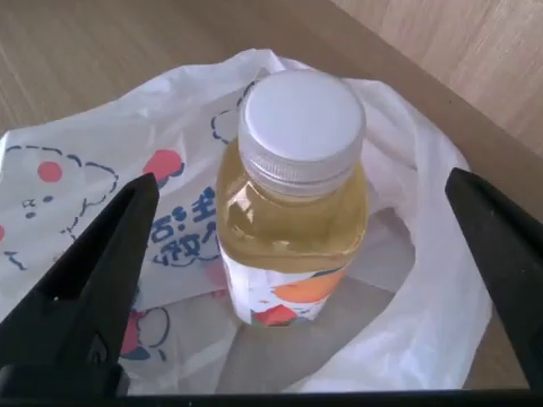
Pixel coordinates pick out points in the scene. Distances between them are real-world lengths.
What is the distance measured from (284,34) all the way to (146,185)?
0.340m

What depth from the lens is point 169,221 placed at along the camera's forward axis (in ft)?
0.836

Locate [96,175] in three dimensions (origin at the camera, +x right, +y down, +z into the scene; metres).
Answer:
(-0.091, -0.015, 0.193)

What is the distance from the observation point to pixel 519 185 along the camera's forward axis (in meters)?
0.308

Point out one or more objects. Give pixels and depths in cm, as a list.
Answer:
- white cap (300, 113): 10.4 cm

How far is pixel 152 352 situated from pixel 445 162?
0.205 m

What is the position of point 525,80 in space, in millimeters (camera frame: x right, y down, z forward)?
(201, -97, 288)

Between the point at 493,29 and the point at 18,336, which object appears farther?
the point at 493,29

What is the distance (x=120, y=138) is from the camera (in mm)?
196

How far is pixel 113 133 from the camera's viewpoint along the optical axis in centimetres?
19.3

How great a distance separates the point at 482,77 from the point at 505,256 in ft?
0.941

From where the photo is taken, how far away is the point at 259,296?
173 millimetres

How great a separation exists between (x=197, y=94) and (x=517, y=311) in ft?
0.589

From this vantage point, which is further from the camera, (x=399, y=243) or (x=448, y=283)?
(x=399, y=243)

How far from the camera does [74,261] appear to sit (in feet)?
0.266

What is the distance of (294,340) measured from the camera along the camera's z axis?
9.37 inches

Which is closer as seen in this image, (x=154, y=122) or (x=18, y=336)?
(x=18, y=336)

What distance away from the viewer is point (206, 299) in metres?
0.251
